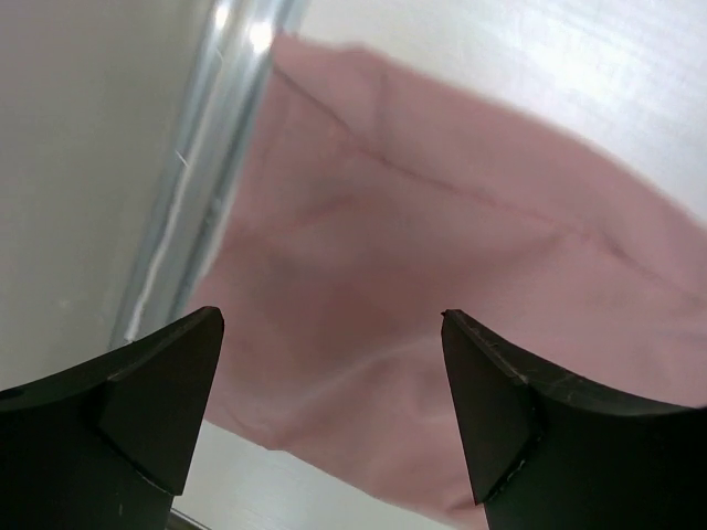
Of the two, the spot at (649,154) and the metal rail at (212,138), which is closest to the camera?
The spot at (649,154)
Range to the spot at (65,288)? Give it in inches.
10.8in
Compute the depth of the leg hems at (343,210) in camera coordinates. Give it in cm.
22.8cm
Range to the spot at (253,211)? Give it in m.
0.239m
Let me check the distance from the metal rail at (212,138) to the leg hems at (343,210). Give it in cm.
8.2cm
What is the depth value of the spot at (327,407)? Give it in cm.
27.7cm
